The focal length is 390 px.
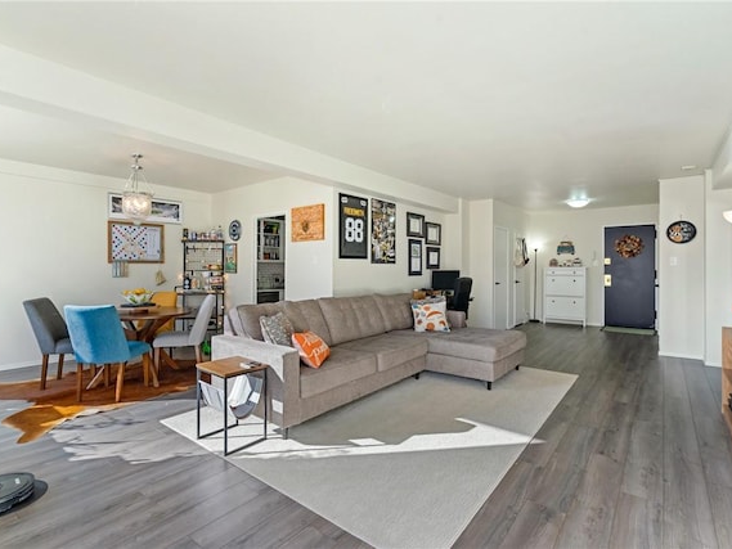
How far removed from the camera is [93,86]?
8.32ft

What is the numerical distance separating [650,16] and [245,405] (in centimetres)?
326

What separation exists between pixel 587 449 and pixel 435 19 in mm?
2721

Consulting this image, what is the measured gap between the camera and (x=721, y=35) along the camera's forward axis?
2014 mm

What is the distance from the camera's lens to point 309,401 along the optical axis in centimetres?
287

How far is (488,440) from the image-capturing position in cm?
269

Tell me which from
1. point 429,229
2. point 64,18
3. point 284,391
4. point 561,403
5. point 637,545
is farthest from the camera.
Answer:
point 429,229

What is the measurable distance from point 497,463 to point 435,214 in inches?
193

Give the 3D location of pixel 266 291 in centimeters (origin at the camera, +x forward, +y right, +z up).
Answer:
(663, -168, -28)

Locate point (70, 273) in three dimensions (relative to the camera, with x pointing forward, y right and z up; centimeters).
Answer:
(523, -392, 2)

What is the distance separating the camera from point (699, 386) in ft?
12.7

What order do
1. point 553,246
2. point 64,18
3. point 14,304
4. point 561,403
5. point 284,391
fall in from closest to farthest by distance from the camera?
point 64,18
point 284,391
point 561,403
point 14,304
point 553,246

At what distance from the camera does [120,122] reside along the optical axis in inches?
105

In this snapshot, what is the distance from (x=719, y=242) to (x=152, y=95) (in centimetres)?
614

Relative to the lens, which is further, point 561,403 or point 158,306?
point 158,306

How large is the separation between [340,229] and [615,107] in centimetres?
304

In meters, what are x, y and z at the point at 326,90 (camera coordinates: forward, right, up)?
(2.67, -0.27, 1.26)

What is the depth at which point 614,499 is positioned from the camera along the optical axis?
199cm

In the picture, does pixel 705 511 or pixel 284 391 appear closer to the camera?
pixel 705 511

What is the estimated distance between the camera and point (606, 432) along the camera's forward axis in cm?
279

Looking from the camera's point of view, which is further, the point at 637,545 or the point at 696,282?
the point at 696,282

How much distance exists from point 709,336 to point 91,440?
6.43m

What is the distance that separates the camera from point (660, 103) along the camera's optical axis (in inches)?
111
